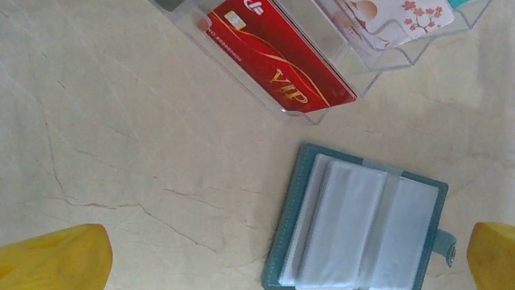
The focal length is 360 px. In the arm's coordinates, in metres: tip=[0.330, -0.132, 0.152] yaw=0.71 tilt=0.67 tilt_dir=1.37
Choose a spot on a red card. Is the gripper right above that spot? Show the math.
Red card: at (277, 62)
Going straight down, the gripper lands at: (165, 158)
Error right in the picture ≈ 0.056 m
Error up in the picture ≈ 0.055 m
Picture right, in the arm's axes = (cos(yaw), sin(yaw)) = (cos(0.71), sin(0.71)) = (0.758, 0.652)
Picture up, in the arm's axes = (-sin(yaw), cos(yaw)) = (-0.652, 0.758)
Move = error right × picture right + error up × picture up = 0.056 × (0.758, 0.652) + 0.055 × (-0.652, 0.758) = (0.007, 0.078) m
New position = tip + move = (0.330, -0.132) + (0.007, 0.078) = (0.337, -0.054) m
Length of the move = √(0.007² + 0.078²) = 0.078 m
Lined up (within 0.02 m)? 0.078 ≥ 0.02, so no
